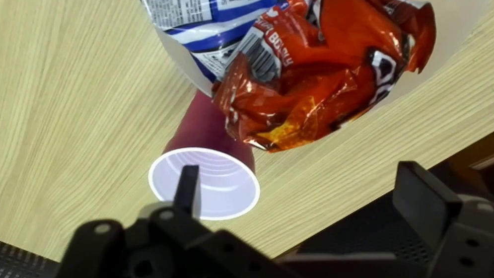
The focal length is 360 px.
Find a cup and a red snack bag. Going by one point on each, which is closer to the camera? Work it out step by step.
Cup: at (200, 146), depth ≈ 27.5 cm
Red snack bag: at (326, 50), depth ≈ 18.2 cm
Compare the depths: 18.2 < 27.5
Answer: red snack bag
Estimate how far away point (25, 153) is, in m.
0.486
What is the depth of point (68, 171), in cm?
50.0
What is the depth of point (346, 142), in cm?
40.3
